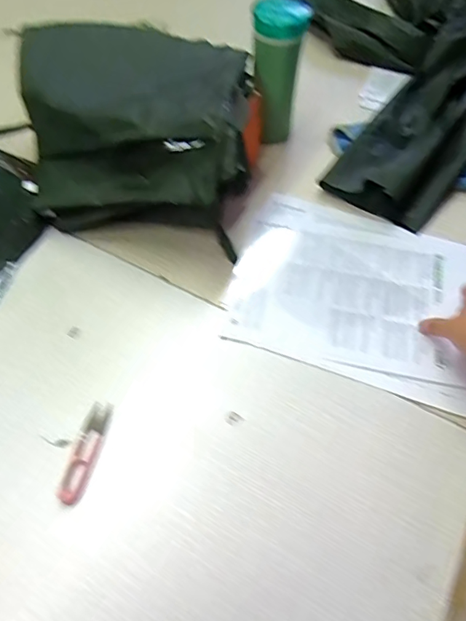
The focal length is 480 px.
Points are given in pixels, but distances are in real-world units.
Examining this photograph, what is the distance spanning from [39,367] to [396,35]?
0.831 meters

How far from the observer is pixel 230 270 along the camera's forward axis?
621mm

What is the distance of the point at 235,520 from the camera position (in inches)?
17.92

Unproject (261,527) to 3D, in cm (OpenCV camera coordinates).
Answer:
(2.7, 20.4, 45.1)

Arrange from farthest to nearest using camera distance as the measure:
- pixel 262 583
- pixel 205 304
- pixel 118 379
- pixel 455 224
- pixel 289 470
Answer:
pixel 455 224
pixel 205 304
pixel 118 379
pixel 289 470
pixel 262 583

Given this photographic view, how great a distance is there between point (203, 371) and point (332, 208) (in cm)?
31.9

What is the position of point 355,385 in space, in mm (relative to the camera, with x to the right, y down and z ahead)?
(137, 84, 537)

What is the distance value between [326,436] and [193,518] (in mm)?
158

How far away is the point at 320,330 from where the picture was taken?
0.577 m

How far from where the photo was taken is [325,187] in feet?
2.285

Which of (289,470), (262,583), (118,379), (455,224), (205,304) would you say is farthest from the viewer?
(455,224)

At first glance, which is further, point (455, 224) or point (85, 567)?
point (455, 224)

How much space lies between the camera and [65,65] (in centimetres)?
63.9

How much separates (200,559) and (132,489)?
9.2 cm

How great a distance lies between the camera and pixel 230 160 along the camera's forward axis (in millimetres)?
544

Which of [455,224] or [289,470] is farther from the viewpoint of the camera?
[455,224]

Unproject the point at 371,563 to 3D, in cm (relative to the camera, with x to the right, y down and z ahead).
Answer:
(12.8, 23.3, 44.2)

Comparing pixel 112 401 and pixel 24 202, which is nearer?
pixel 112 401

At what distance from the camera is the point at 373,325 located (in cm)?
57.8

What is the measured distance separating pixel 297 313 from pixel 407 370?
143 millimetres

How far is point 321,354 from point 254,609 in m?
0.267

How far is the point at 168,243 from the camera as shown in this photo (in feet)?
2.094

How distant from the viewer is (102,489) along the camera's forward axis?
469mm
